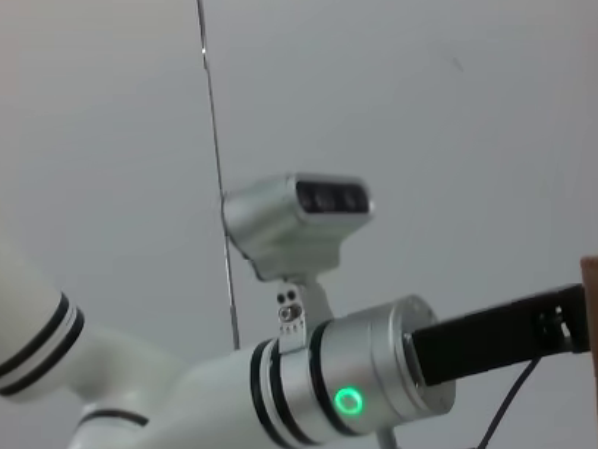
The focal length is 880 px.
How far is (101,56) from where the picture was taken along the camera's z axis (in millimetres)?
813

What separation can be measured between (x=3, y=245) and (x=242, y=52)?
426 millimetres

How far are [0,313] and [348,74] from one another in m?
0.483

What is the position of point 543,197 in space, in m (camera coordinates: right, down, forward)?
(0.236, -0.026, 0.859)

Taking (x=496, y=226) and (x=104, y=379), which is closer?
(x=104, y=379)

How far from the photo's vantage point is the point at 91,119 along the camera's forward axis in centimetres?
81.0

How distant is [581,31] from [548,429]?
0.387m

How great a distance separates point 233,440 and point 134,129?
0.426 m

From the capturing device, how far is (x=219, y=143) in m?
0.820

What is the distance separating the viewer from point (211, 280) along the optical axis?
81.6 cm

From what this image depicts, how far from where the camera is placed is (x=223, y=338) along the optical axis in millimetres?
815

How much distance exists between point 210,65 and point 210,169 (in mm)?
95

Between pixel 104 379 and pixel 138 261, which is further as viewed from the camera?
pixel 138 261

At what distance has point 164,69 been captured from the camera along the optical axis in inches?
32.21

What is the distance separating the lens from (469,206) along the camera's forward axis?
2.788 feet

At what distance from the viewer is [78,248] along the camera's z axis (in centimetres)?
80.4

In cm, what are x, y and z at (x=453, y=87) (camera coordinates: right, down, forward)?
(14.8, -13.1, 85.5)

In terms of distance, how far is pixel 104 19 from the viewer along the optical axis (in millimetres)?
815

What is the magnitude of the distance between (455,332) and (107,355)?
188mm

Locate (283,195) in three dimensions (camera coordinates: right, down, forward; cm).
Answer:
(-0.8, -1.4, 44.1)

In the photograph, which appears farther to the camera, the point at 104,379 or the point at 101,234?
the point at 101,234
